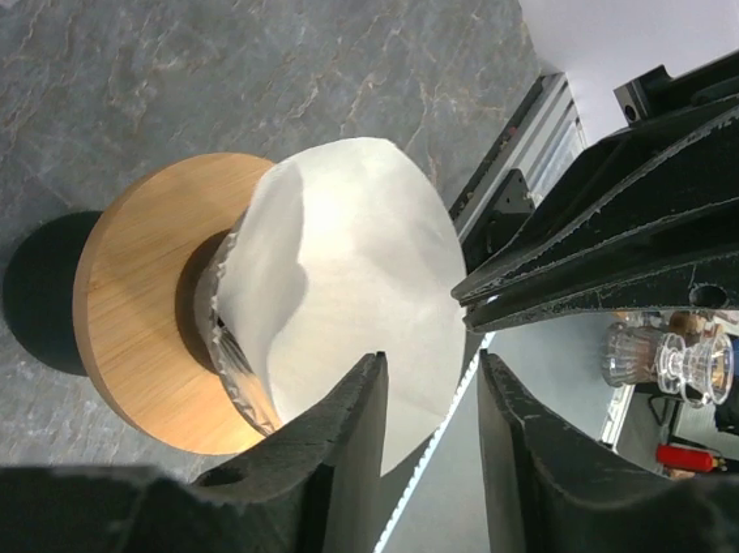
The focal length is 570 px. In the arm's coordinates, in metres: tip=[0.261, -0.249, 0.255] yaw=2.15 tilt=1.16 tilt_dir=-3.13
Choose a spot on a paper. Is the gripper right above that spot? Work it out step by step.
Paper: pixel (341, 273)
Where the gripper would land: (72, 326)
Gap right in the picture ≈ -0.009 m (measured in the arm's xy plane; from this camera angle, the point appears right of the landing spot)
Gap up in the picture ≈ 0.024 m
Picture right, in the arm's axes = (cos(yaw), sin(yaw)) = (cos(2.15), sin(2.15)) = (-0.547, 0.837)
Picture up, in the arm's axes = (-sin(yaw), cos(yaw)) = (-0.837, -0.547)
Move = gap right · picture right + gap up · picture up = -0.009 · (-0.547, 0.837) + 0.024 · (-0.837, -0.547) = (-0.015, -0.021) m
New position = tip + move = (0.261, -0.249) + (-0.015, -0.021) = (0.246, -0.270) m
Length of the move = √((-0.015)² + (-0.021)²) = 0.026 m
Lined up (within 0.02 m)? 0.026 ≥ 0.02, so no
